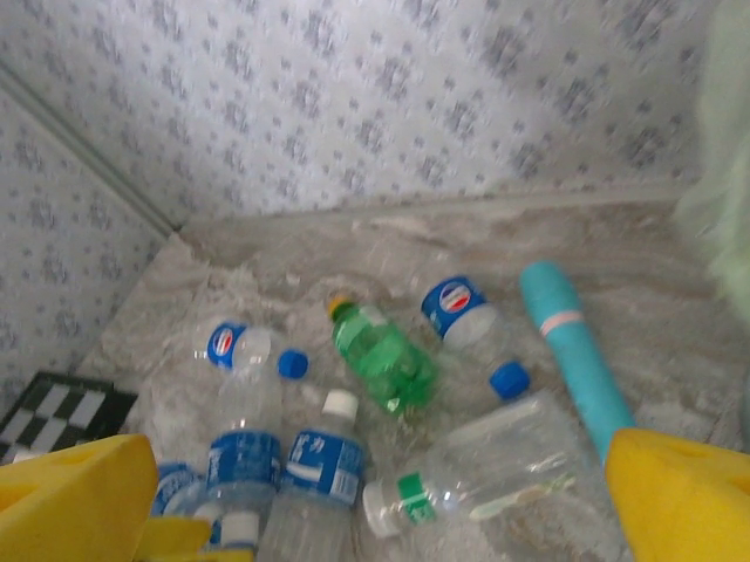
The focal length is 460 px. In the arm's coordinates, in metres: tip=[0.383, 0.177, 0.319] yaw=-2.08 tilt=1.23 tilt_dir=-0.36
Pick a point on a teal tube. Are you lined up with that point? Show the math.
Teal tube: at (574, 340)
Going straight down, the gripper lands: below the picture
Offset right in the picture ≈ 0.063 m
Offset up in the picture ≈ 0.177 m
Picture right, in the arm's axes = (cos(yaw), sin(yaw)) = (cos(-2.08), sin(-2.08)) = (-0.487, -0.873)
Picture up, in the arm's axes = (-sin(yaw), cos(yaw)) = (0.873, -0.487)
Move = offset right · picture right + offset up · picture up = 0.063 · (-0.487, -0.873) + 0.177 · (0.873, -0.487) = (0.124, -0.141) m
Target = tip + move = (0.383, 0.177) + (0.124, -0.141) = (0.507, 0.036) m
Length of the move = √(0.124² + (-0.141)²) = 0.188 m
Lined up (within 0.02 m)? 0.188 ≥ 0.02, so no
